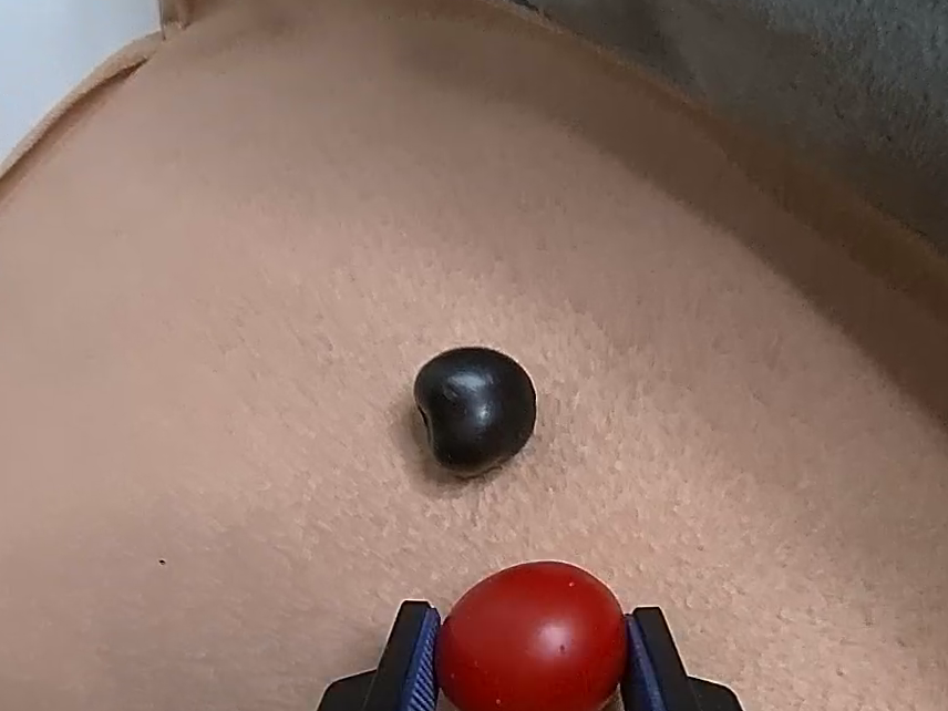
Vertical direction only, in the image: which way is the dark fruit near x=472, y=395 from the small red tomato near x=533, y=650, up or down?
up
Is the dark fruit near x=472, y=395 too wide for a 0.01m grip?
yes
